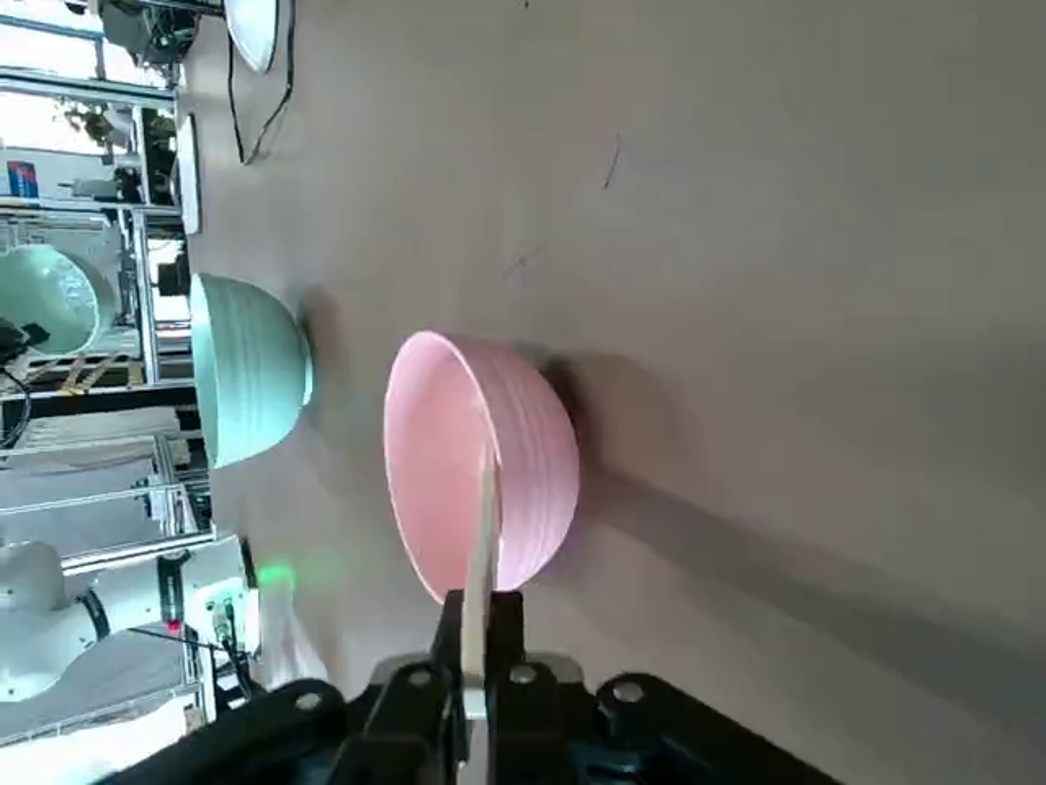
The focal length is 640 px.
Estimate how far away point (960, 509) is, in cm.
15.0
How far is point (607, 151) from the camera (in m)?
0.245
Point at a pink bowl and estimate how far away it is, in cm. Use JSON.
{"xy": [514, 409], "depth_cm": 23.3}
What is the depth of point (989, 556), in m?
0.146
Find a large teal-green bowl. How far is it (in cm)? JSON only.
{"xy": [252, 358], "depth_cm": 57.7}
